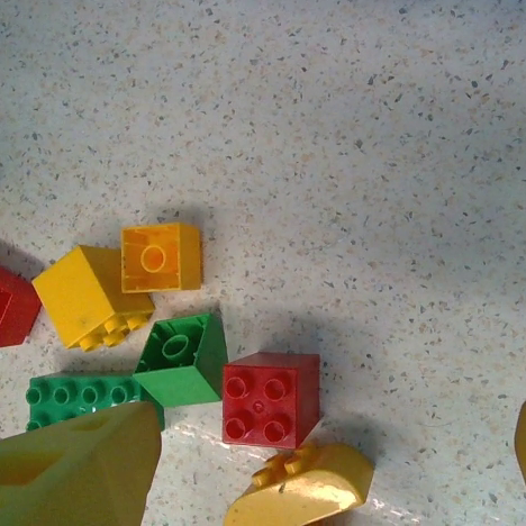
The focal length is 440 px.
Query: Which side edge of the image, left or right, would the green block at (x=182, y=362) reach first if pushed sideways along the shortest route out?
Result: Left.
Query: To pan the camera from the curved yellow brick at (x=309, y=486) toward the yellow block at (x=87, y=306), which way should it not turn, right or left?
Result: Right.
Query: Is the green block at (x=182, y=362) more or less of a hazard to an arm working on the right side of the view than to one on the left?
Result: Less.
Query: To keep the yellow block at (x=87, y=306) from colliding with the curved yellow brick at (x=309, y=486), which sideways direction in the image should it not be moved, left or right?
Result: Right.
